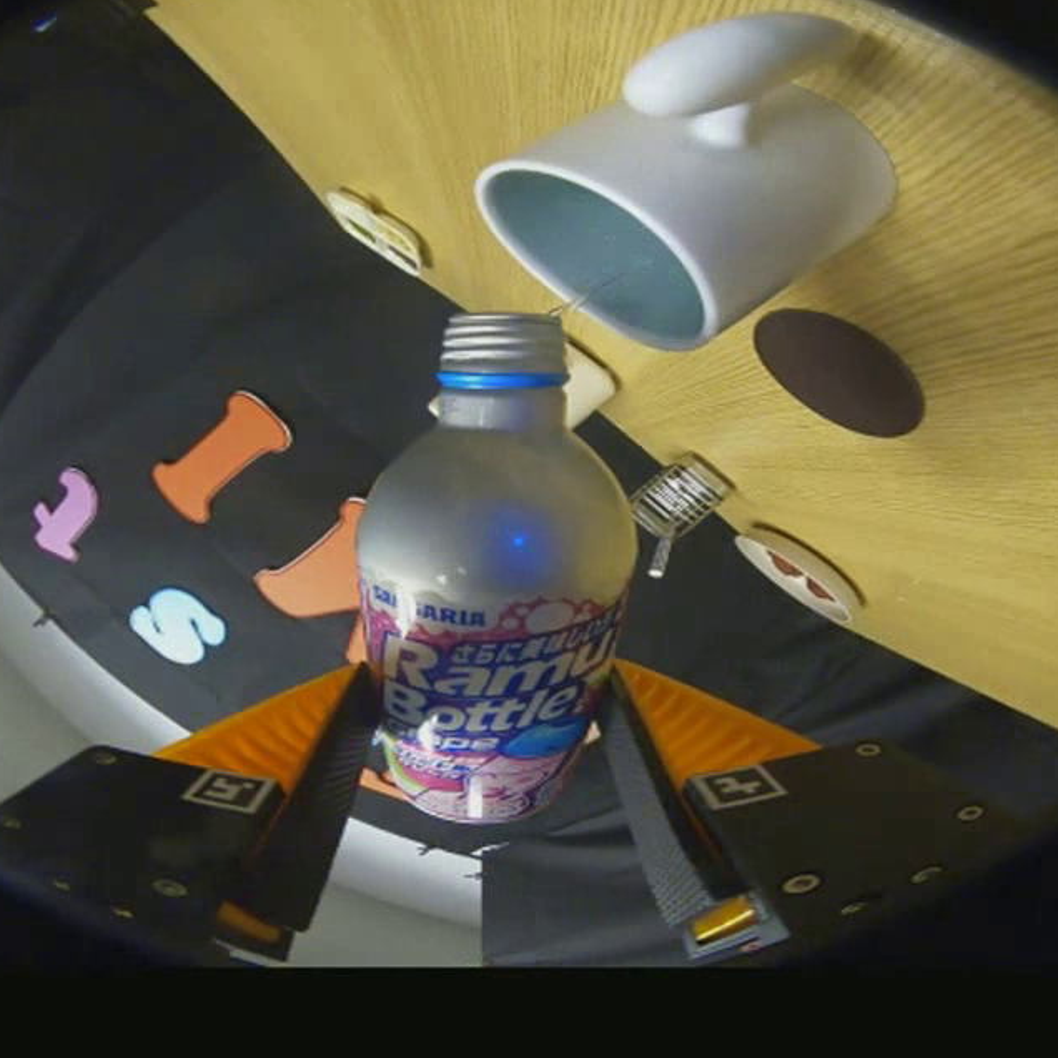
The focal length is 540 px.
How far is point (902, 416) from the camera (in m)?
0.205
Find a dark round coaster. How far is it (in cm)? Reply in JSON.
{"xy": [837, 371], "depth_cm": 22.5}
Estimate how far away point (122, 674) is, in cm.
101.2
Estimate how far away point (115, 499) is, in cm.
93.8
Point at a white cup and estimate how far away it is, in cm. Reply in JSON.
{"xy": [707, 193], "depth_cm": 8.5}
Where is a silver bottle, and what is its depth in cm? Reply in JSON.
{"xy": [496, 559], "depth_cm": 10.0}
